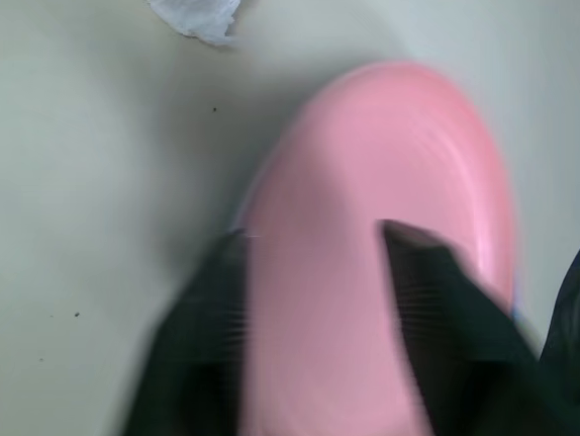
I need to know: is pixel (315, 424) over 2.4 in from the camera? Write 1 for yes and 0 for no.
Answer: 1
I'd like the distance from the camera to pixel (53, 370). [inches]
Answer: 4.3 in
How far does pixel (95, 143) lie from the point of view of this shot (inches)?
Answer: 4.7 in
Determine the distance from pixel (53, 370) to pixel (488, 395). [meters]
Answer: 0.110 m
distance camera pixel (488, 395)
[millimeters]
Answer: 65 mm
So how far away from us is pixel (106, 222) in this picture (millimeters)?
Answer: 121 mm
